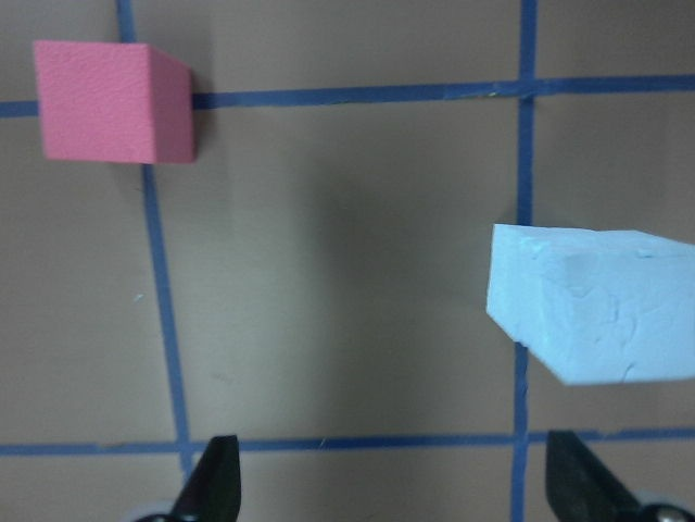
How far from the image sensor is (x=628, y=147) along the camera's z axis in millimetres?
346

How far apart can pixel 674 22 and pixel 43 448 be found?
1.844 feet

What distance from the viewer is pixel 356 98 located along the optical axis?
0.34m

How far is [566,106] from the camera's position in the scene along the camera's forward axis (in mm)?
341

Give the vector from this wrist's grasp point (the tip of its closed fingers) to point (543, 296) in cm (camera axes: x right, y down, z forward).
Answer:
(9.3, -3.9, 11.4)

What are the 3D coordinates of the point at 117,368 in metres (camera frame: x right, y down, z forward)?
(-0.181, 0.082, 0.392)

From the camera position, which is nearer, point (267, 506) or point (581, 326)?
point (581, 326)

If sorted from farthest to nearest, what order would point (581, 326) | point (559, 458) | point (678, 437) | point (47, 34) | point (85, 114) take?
1. point (678, 437)
2. point (47, 34)
3. point (85, 114)
4. point (581, 326)
5. point (559, 458)

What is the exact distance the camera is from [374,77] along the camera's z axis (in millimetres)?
340

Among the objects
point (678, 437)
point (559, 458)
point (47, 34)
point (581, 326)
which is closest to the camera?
point (559, 458)

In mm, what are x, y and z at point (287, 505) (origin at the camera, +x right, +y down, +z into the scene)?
(-52, 199, 415)

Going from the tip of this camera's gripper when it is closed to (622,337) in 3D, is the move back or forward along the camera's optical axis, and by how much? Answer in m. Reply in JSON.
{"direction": "forward", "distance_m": 0.093}

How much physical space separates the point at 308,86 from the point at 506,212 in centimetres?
16.3

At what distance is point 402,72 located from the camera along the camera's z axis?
33.9 cm

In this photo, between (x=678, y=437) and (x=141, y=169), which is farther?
(x=678, y=437)

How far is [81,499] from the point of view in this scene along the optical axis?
41.9 centimetres

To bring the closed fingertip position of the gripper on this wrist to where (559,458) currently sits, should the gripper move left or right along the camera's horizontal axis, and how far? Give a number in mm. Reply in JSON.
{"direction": "right", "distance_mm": 44}

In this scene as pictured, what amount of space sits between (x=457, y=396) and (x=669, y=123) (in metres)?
0.24

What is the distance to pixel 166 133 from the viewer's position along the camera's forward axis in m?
0.31

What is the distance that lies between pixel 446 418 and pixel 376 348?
0.262 feet

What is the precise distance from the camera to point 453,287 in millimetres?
371

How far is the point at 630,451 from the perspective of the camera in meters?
0.40

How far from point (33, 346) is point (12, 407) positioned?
0.06 m

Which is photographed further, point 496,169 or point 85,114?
point 496,169

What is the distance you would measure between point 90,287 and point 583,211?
365mm

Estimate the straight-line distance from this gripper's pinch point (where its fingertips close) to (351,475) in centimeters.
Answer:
27.3

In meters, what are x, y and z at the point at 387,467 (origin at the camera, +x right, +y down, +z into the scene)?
(0.030, 0.164, 0.405)
